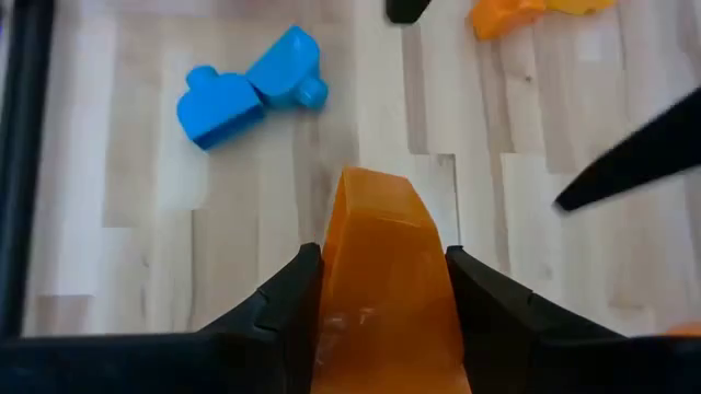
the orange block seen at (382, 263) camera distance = 3.0 inches
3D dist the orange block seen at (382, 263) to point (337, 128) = 10.1 inches
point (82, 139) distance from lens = 11.9 inches
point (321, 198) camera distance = 12.2 inches
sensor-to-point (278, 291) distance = 2.9 inches
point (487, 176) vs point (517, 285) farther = point (487, 176)
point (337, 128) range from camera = 12.6 inches
